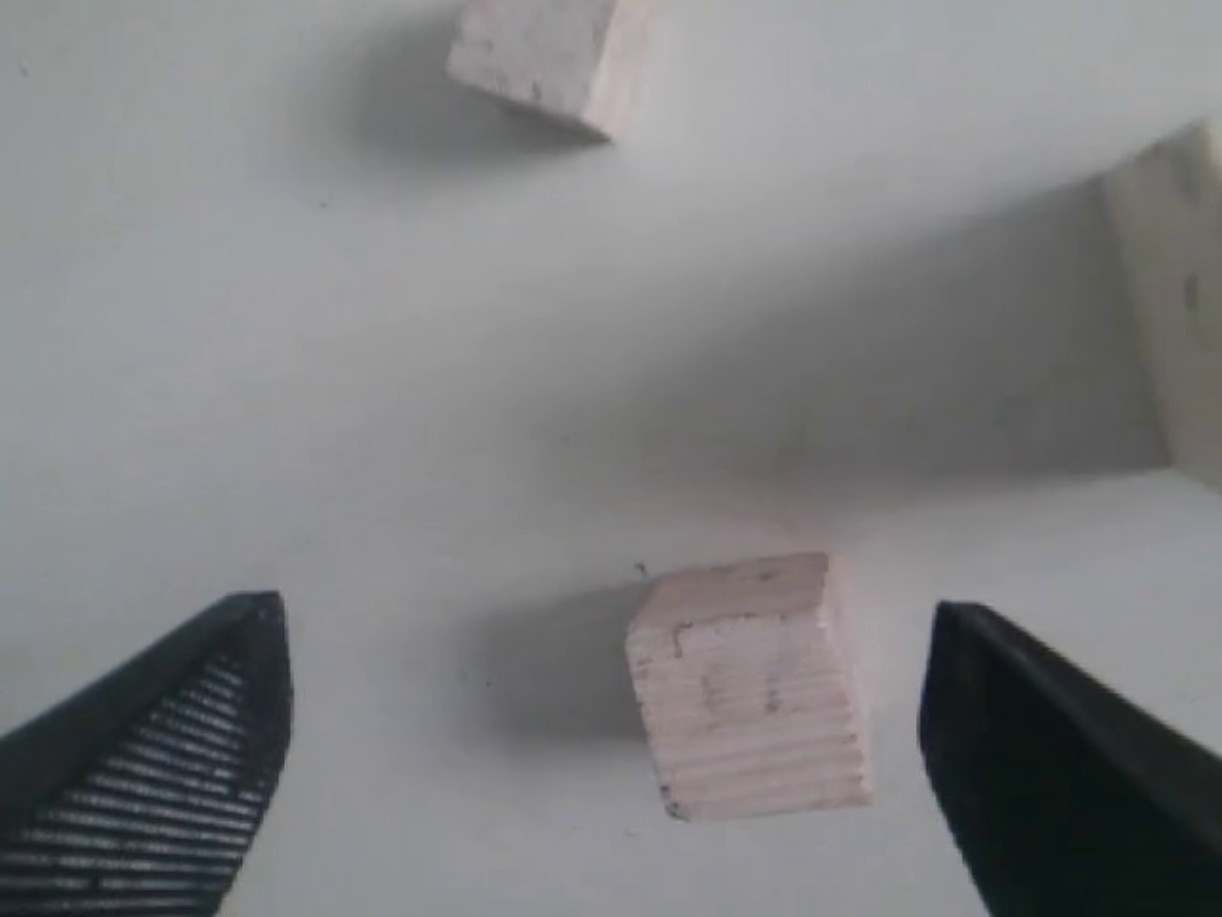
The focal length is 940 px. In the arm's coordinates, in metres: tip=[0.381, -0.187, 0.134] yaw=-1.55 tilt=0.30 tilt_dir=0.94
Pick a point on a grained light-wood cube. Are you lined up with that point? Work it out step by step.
Grained light-wood cube: pixel (739, 654)
Going straight down, the gripper lands at: (742, 436)
Offset right in the picture ≈ 0.005 m
Offset up in the picture ≈ -0.041 m
Picture right, in the arm's axes = (cos(yaw), sin(yaw)) = (cos(-1.55), sin(-1.55)) = (0.021, -1.000)
Picture up, in the arm's axes = (-sin(yaw), cos(yaw)) = (1.000, 0.021)
Move = offset right × picture right + offset up × picture up = 0.005 × (0.021, -1.000) + (-0.041) × (1.000, 0.021) = (-0.041, -0.006) m
Goal = tip + move = (0.381, -0.187) + (-0.041, -0.006) = (0.340, -0.193) m
Length of the move = √((-0.041)² + (-0.006)²) = 0.041 m
Lined up (within 0.02 m)? 0.041 ≥ 0.02, so no
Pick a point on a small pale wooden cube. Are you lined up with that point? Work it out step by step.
Small pale wooden cube: pixel (562, 58)
Going straight down, the gripper lands at: (742, 436)
Offset right in the picture ≈ -0.043 m
Offset up in the picture ≈ 0.097 m
Picture right, in the arm's axes = (cos(yaw), sin(yaw)) = (cos(-1.55), sin(-1.55)) = (0.021, -1.000)
Picture up, in the arm's axes = (-sin(yaw), cos(yaw)) = (1.000, 0.021)
Move = offset right × picture right + offset up × picture up = -0.043 × (0.021, -1.000) + 0.097 × (1.000, 0.021) = (0.096, 0.045) m
Goal = tip + move = (0.381, -0.187) + (0.096, 0.045) = (0.477, -0.142) m
Length of the move = √(0.096² + 0.045²) = 0.106 m
Lined up (within 0.02 m)? 0.106 ≥ 0.02, so no
